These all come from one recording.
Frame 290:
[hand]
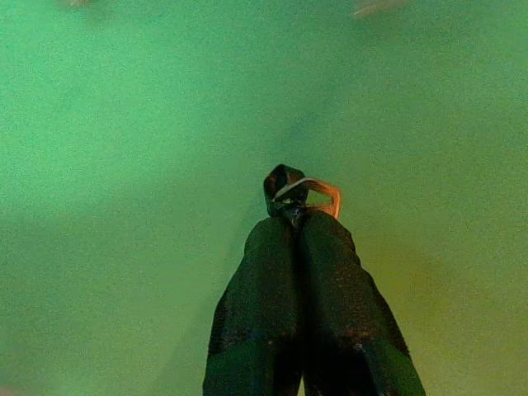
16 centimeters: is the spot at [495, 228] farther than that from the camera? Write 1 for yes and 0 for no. 0
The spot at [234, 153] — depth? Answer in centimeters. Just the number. 11.7
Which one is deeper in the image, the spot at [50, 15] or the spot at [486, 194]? spot at [50, 15]
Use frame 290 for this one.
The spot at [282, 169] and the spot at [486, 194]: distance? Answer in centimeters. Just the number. 6.2
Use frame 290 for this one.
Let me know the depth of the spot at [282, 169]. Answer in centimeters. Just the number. 10.7
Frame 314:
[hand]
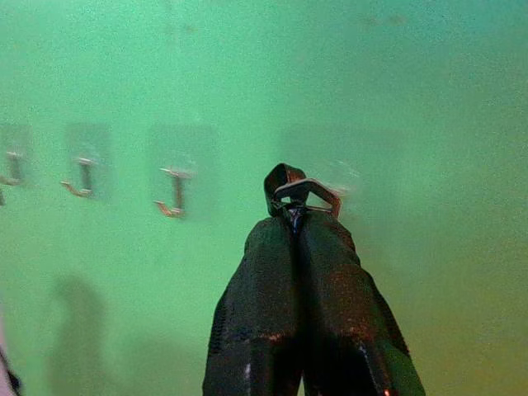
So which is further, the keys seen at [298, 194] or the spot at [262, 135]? spot at [262, 135]
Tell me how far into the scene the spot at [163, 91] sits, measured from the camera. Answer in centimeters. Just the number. 16.9
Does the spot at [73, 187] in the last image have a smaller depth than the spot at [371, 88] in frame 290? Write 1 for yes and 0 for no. 0
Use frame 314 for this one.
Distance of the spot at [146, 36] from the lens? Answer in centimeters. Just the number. 16.8
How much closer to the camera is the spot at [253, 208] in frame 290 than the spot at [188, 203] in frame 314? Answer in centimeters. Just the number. 5.1
